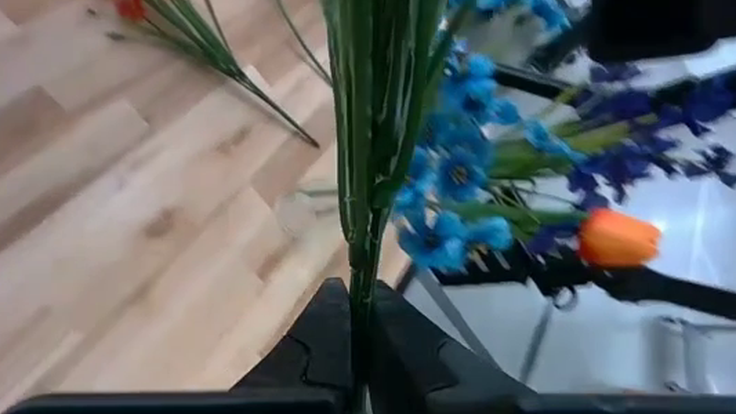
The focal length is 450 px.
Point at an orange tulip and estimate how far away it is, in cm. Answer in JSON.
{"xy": [617, 238], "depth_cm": 27.2}
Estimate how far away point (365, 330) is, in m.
0.09
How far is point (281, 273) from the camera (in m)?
0.47
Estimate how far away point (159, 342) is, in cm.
38.7
